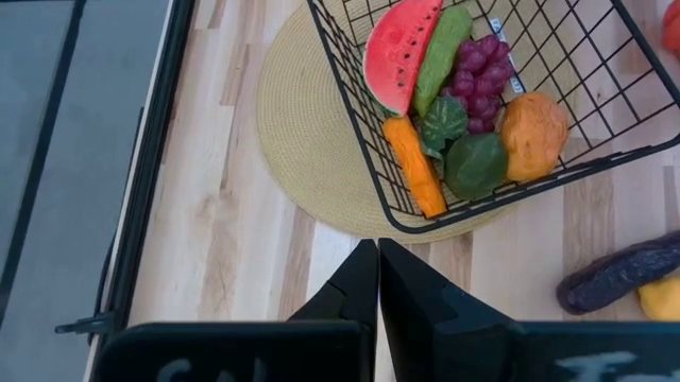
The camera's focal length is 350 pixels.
- which of the spot at pixel (20, 52) and the spot at pixel (194, 44) does the camera see from farther away
Answer in JSON.
- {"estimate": "spot at pixel (20, 52)"}
- Looking at this photo, what's the depth of the spot at pixel (176, 31) (cm)? Answer in JSON.
- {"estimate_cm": 47.5}
- Quick one: depth of the spot at pixel (475, 103) (cm)? Answer in JSON.
- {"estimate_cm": 34.6}
- depth from camera for the spot at pixel (327, 115)
(Unit: cm) Answer in JSON.
- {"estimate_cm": 42.4}
- What depth would a depth sensor at the camera report for the spot at pixel (207, 246) (cm)? Answer in JSON.
- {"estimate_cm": 42.5}
- Taking depth into account, what's the distance between the spot at pixel (20, 52) and the spot at pixel (327, 115) (cm)? Answer in JSON.
- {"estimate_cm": 221.3}
